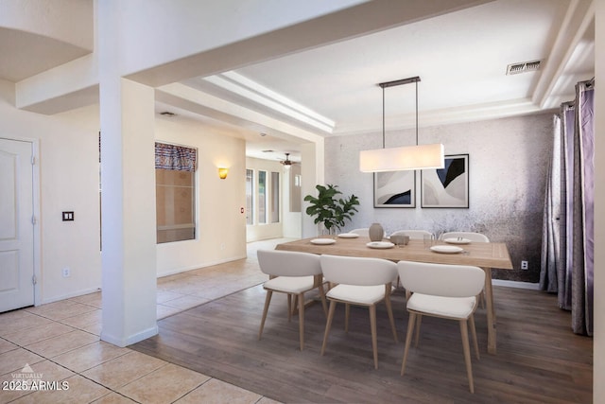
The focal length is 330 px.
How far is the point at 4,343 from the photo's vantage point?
2.84 meters

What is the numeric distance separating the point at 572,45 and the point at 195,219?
5479 mm

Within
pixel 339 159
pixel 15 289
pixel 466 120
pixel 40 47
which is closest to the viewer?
pixel 40 47

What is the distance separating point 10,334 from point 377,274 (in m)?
3.37

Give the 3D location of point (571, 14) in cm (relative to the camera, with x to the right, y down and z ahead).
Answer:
(182, -127, 223)

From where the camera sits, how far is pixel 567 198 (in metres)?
3.36

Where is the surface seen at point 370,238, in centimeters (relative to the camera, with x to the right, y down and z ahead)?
(76, 42, 371)

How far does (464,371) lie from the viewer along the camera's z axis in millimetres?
2293

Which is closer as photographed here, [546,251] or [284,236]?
[546,251]

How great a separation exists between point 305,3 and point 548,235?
13.4 feet

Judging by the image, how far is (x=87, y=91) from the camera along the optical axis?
315cm

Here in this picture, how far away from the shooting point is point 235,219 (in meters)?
6.74

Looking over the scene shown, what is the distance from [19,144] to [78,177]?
2.27 feet

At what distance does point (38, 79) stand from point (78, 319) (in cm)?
256

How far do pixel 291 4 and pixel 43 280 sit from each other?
13.8ft

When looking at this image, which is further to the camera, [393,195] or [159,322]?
[393,195]

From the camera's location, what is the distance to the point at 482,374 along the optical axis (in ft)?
7.43

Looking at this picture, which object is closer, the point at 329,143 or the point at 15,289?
the point at 15,289

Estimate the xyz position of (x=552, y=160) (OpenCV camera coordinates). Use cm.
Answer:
(307, -51, 405)

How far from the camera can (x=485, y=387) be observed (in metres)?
2.11

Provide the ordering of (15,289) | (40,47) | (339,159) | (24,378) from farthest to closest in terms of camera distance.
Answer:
(339,159) > (15,289) > (40,47) > (24,378)

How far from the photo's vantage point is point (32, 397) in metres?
2.08

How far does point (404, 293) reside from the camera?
425cm
